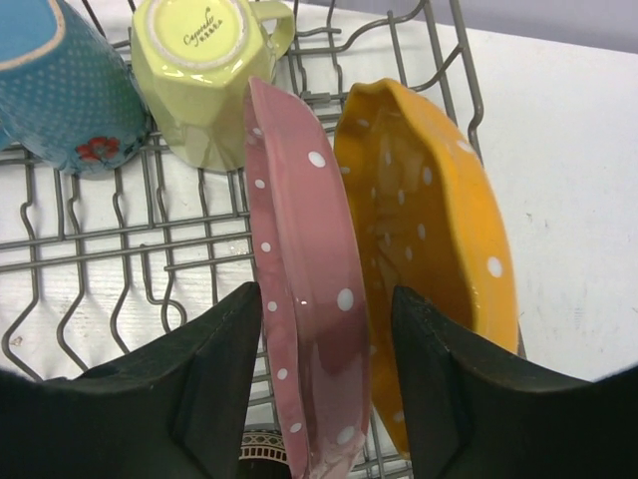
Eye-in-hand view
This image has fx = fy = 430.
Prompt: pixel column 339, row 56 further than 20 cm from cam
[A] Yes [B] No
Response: A

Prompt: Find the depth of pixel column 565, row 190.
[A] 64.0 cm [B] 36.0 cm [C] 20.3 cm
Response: B

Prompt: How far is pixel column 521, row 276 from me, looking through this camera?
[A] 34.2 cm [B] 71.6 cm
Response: A

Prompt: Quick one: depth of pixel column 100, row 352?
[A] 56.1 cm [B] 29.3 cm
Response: B

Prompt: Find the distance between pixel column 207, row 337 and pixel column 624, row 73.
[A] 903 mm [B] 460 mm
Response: B

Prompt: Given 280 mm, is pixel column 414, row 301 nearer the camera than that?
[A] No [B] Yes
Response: B

